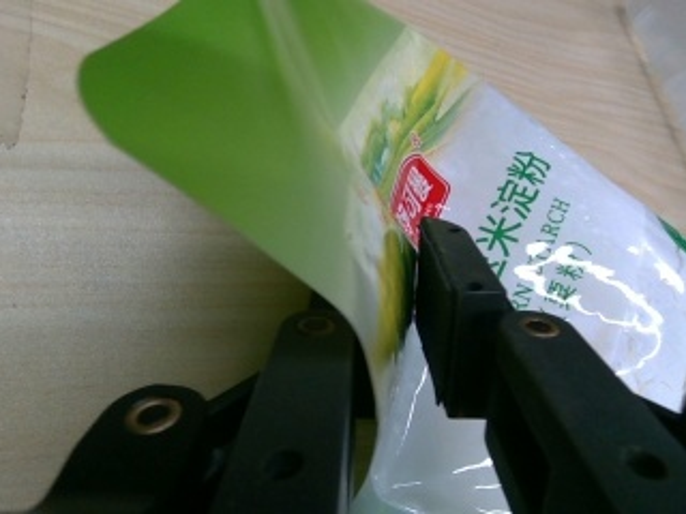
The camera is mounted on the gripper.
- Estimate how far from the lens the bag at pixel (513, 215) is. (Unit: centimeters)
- That's 12.9 centimeters.
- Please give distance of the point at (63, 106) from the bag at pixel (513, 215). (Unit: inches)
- Best guess: 4.9 inches.
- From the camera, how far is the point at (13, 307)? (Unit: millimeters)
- 103 millimeters from the camera.
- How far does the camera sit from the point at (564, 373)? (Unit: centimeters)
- The camera is 6.1 centimeters from the point at (564, 373).
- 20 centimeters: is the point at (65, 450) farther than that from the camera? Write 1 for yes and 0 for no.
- 0
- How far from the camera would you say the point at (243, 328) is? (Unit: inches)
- 4.7 inches, roughly.
